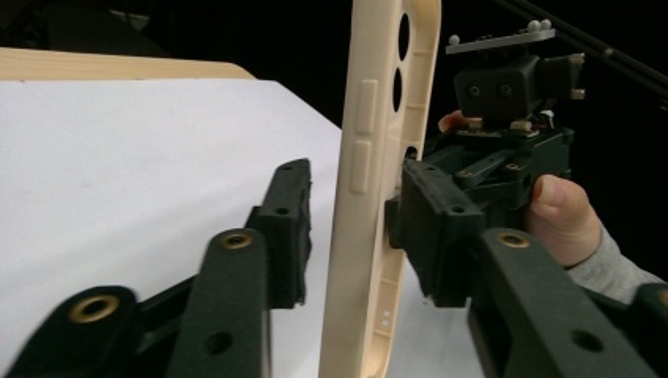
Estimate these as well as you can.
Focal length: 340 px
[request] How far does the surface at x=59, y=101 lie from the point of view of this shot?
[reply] 0.313 m.
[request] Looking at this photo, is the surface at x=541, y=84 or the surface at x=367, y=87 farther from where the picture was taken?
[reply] The surface at x=541, y=84.
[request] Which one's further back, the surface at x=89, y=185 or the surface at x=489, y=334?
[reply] The surface at x=89, y=185.
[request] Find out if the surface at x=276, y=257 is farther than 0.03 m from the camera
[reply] Yes.
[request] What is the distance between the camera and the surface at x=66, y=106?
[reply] 0.313 m.
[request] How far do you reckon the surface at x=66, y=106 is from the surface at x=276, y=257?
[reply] 0.340 m.
